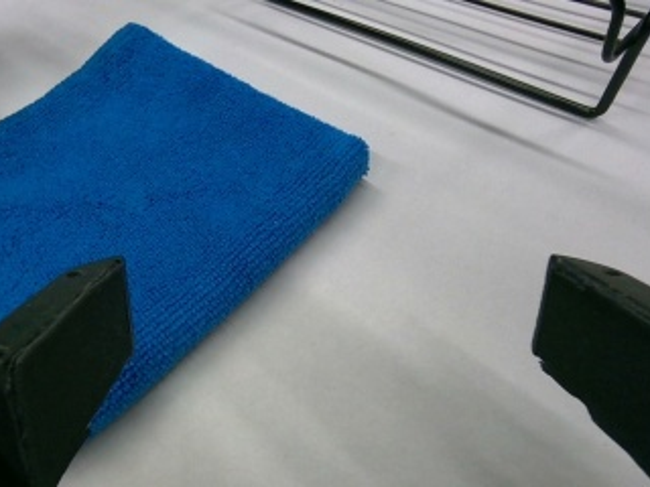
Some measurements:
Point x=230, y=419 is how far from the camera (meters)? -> 0.126 meters from the camera.
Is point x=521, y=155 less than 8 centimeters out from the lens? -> No.
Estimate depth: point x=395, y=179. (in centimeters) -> 17.3 centimeters, roughly.
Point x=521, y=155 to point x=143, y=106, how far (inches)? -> Approximately 6.3 inches.
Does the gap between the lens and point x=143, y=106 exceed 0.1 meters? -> Yes.
